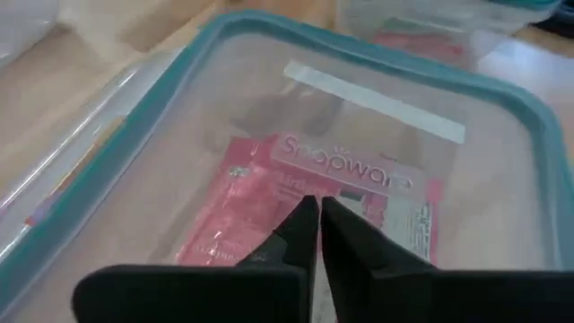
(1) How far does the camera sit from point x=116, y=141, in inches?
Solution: 6 inches
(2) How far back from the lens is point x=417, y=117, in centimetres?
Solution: 17 centimetres
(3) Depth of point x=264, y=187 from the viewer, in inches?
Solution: 6 inches
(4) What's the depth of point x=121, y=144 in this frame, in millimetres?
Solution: 151 millimetres
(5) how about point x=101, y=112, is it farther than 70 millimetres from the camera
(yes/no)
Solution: Yes
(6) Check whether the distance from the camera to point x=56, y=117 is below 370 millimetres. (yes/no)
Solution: Yes
